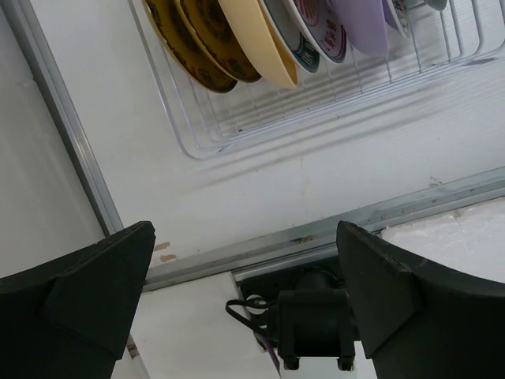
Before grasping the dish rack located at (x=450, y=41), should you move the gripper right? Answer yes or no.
Yes
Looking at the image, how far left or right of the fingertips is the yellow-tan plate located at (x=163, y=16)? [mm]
Left: 68 mm
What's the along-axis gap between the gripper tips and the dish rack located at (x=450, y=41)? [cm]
Roughly 24.8 cm
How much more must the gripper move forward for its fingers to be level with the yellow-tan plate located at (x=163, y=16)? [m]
Roughly 0.188 m
